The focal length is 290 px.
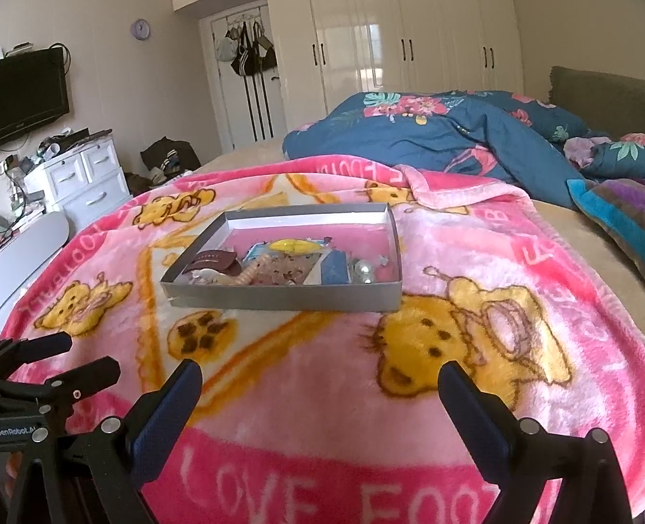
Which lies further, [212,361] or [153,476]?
[212,361]

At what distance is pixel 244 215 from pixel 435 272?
0.350 meters

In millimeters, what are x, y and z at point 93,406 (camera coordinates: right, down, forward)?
(-247, 149, 212)

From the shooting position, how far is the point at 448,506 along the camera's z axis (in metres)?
0.132

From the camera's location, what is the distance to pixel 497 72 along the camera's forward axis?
1982 millimetres

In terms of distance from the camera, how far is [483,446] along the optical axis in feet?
0.213

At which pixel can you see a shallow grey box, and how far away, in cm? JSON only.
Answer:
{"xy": [285, 297], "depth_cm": 32.4}

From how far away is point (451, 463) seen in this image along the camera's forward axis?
0.158 m

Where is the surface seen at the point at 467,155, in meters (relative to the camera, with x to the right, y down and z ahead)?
(0.359, -0.270, 0.634)

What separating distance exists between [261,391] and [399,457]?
0.131 meters

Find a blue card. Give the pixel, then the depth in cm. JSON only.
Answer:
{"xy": [334, 270], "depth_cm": 31.3}

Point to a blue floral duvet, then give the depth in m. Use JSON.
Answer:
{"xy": [442, 126], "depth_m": 0.609}

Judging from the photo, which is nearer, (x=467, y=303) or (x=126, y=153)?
(x=467, y=303)

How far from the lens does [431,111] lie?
60.1 cm

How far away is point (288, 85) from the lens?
2.406 metres

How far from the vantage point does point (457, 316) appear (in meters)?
0.288

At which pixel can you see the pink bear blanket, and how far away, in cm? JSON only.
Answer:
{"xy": [489, 274], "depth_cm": 33.9}

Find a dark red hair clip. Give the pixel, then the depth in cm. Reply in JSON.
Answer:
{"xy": [213, 261], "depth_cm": 36.5}

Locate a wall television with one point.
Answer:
(12, 97)

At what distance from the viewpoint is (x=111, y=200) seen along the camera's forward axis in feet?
4.392

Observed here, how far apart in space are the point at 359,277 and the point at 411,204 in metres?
0.265

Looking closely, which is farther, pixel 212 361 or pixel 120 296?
pixel 120 296

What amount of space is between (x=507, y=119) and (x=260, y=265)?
0.646 meters
